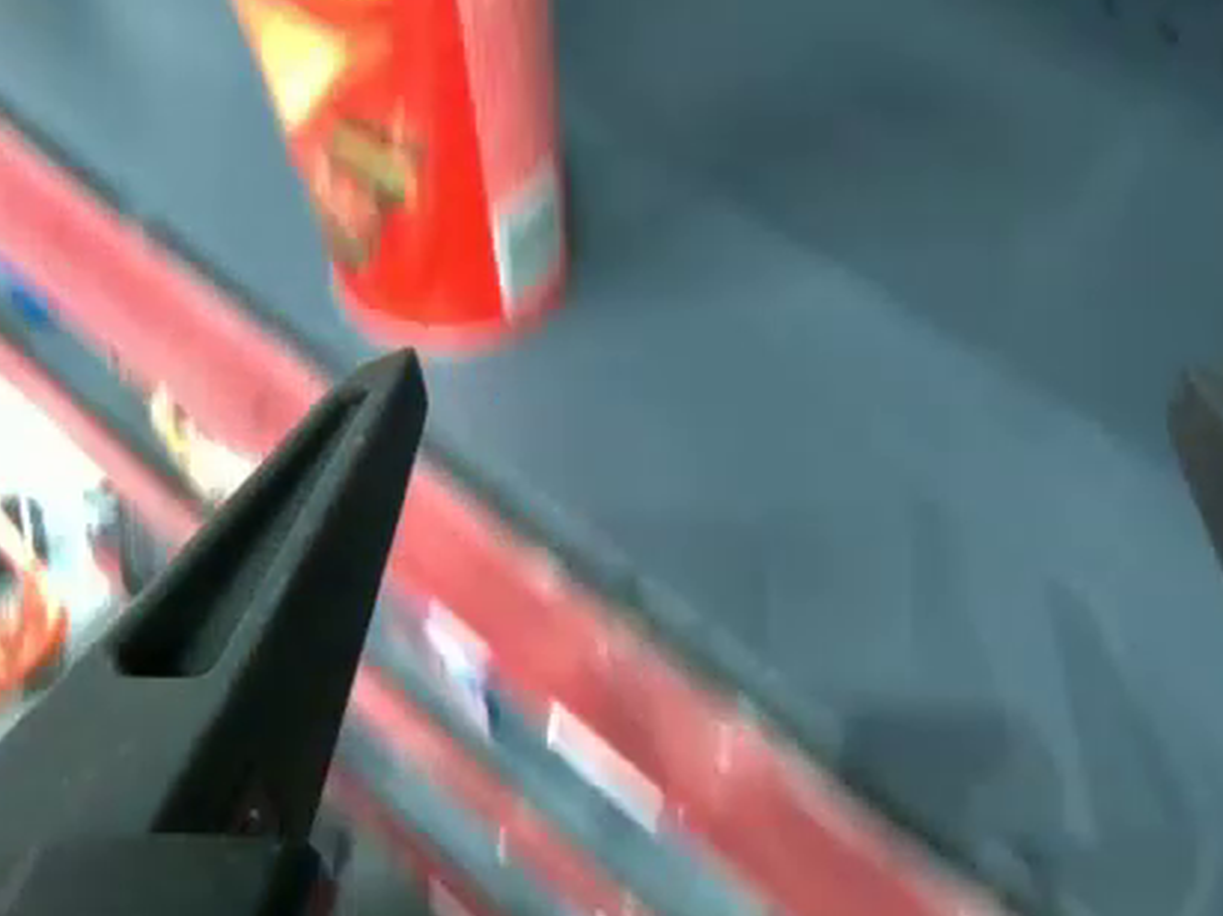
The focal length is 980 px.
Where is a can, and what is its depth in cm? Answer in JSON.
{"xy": [397, 102], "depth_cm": 20.3}
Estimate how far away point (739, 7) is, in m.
0.369
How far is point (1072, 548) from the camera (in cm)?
26.1
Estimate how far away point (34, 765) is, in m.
0.068
